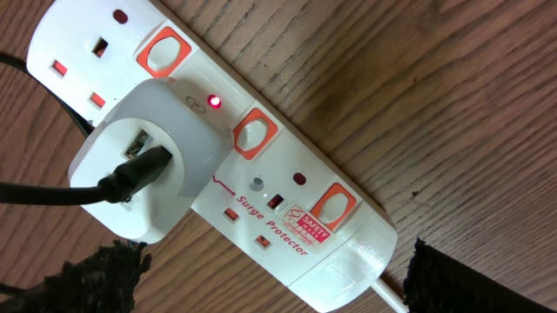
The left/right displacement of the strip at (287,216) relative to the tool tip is 0.6 cm right.
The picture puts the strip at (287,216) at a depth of 14.1 cm.
